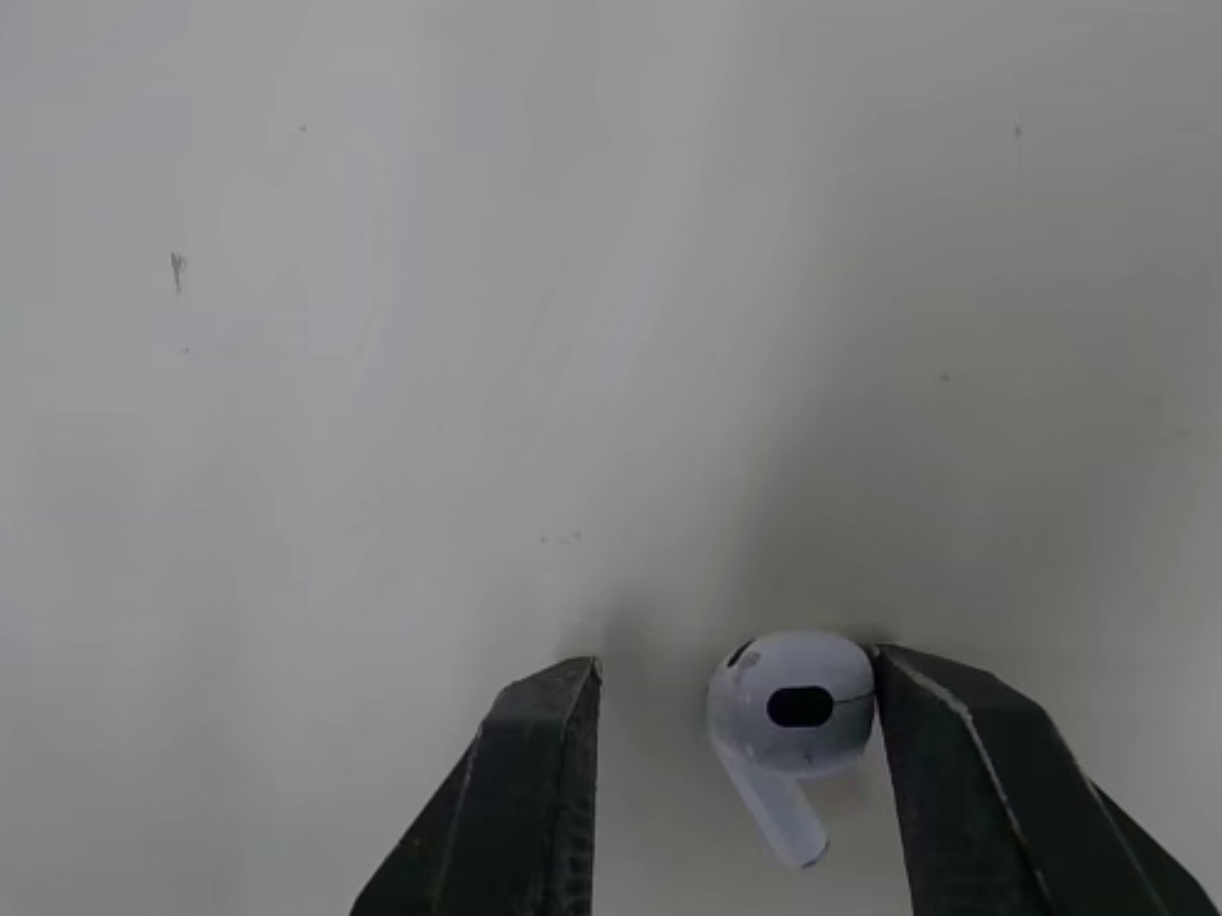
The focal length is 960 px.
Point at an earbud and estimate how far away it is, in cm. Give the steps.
Position in the image: (794, 709)
Endpoints: (716, 749), (863, 749)
Apparent span = 863 - 716 = 147 px
True span ≈ 1.6 cm
Depth = focal length · true span / apparent span = 960 · 1.6 / 147 = 10.4 cm
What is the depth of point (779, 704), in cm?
10.5
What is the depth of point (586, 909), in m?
0.08
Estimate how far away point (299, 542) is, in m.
0.11
